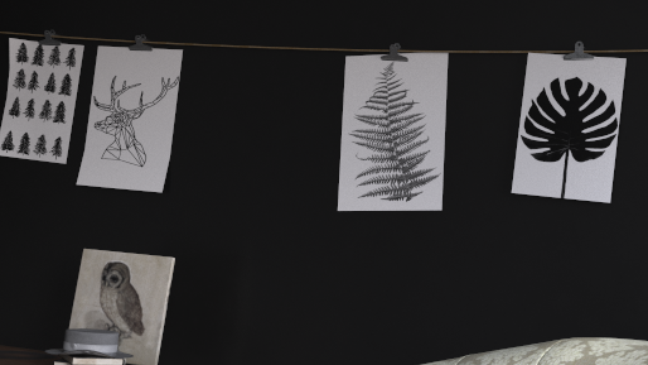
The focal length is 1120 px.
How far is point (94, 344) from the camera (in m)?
4.258
